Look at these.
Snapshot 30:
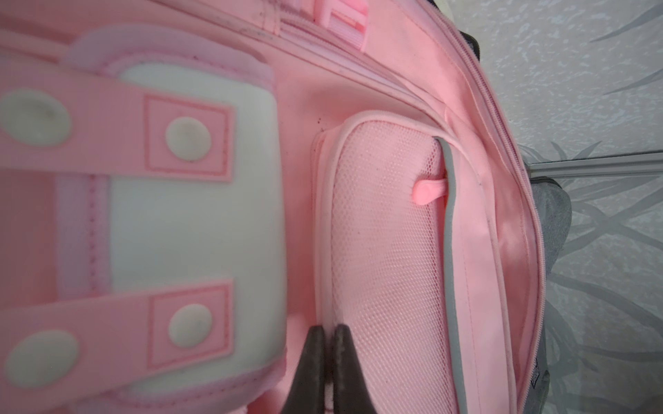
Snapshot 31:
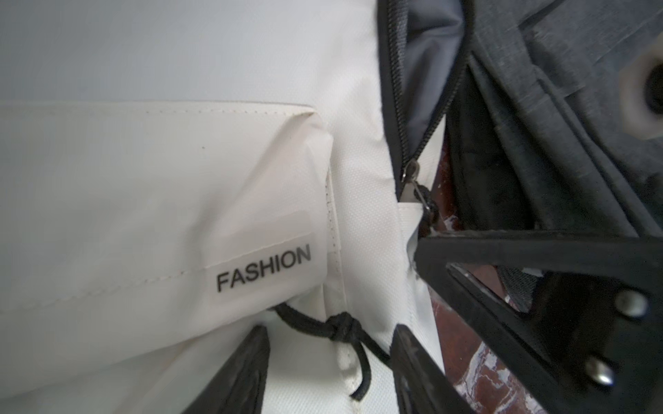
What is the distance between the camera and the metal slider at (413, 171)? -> 0.107 m.
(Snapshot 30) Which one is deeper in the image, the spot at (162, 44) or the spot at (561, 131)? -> The spot at (561, 131).
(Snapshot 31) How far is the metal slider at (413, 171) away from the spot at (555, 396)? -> 0.088 m.
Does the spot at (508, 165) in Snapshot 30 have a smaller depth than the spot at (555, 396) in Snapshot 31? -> Nope.
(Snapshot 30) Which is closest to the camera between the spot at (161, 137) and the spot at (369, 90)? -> The spot at (161, 137).
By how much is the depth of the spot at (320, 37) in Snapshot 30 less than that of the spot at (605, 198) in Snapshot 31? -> 0.026 m.
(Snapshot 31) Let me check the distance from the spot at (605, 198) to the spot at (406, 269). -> 0.130 m.
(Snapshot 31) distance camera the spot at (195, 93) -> 0.088 m.
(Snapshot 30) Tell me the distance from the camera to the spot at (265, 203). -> 0.089 m.
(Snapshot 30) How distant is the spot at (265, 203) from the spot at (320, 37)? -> 0.078 m.
